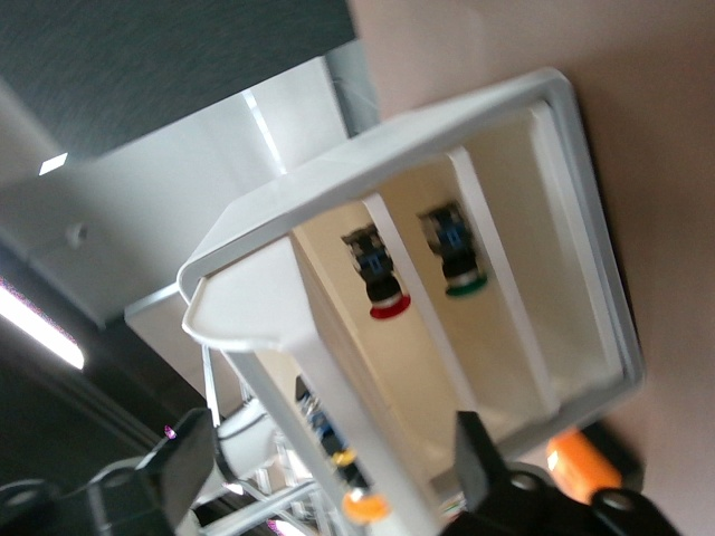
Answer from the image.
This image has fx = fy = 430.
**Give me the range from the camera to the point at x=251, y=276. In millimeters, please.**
259 millimeters

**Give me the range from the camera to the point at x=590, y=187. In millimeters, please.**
314 millimeters

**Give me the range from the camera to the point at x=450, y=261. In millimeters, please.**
368 millimeters

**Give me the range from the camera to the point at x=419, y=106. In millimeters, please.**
571 millimeters

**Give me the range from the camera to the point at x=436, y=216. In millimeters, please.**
355 millimeters

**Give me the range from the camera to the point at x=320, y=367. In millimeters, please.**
187 millimeters

